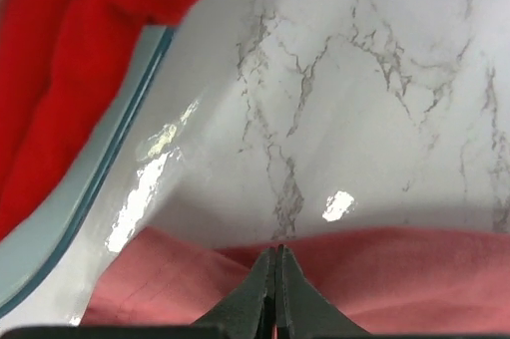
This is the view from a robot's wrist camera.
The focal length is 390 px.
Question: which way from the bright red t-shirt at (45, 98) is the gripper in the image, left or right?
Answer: right

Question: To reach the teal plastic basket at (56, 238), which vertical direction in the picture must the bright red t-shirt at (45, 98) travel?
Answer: down

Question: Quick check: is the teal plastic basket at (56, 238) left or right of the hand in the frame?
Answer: left

